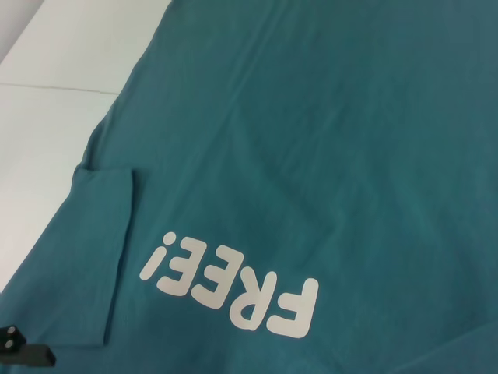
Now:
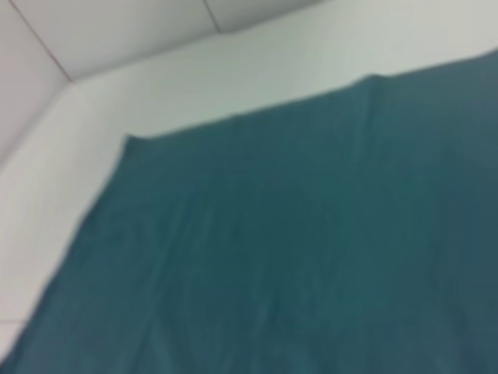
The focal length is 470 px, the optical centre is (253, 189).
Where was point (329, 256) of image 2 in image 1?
[400, 79]
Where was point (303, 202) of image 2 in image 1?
[385, 23]
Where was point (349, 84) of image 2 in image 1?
out of view
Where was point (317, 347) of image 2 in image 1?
[373, 153]
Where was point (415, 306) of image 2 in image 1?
[466, 130]
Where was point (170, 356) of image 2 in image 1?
[249, 145]
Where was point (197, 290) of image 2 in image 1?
[275, 95]
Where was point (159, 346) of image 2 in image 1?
[241, 136]
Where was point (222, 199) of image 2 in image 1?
[306, 11]
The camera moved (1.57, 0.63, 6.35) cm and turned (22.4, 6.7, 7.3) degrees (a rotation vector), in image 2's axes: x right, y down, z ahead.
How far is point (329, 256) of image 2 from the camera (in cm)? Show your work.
Match in image 1: (400, 79)
Lens distortion: small
With the camera's turn undone = (400, 79) rotated by (-22.4, -6.7, -7.3) degrees = (336, 252)
Shift in x = 336 − 329 = 7 px, too small to triangulate
Estimated depth ≈ 39.4 cm
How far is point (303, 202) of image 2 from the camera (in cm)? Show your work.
Match in image 1: (385, 23)
Lens distortion: small
With the camera's turn undone = (385, 23) rotated by (-22.4, -6.7, -7.3) degrees = (312, 204)
Shift in x = 312 − 303 = 9 px, too small to triangulate
Estimated depth ≈ 45.7 cm
